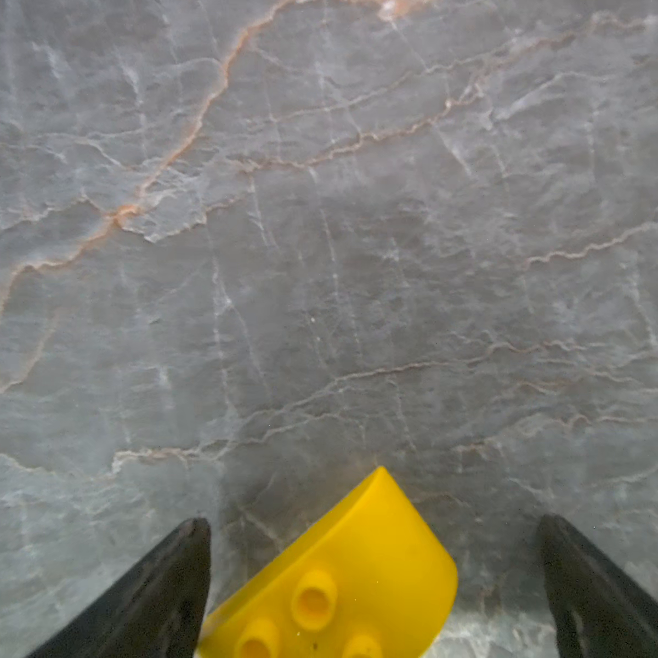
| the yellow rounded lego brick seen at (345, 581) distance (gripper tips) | 1.5 cm. |
